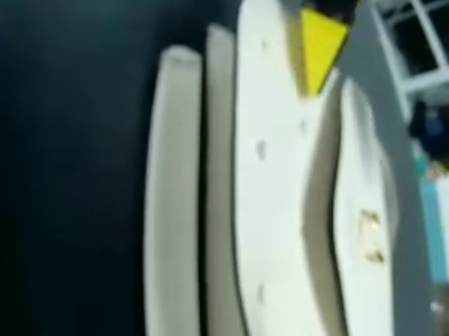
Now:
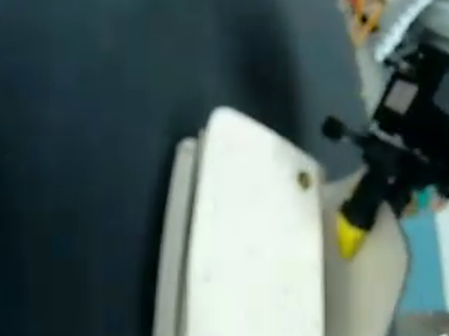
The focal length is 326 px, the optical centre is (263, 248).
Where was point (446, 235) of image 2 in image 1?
[447, 204]
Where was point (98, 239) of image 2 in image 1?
[31, 198]
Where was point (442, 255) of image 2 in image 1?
[442, 224]
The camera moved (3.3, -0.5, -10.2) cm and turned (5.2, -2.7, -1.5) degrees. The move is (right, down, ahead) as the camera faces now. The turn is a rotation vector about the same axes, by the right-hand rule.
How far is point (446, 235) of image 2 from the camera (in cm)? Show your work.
In image 1: (447, 204)
Lens distortion: too large to triangulate
Depth by eye ≈ 151.8 cm
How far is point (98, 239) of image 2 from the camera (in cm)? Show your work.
In image 1: (31, 198)
Lens distortion: too large to triangulate
Depth by eye ≈ 20.4 cm
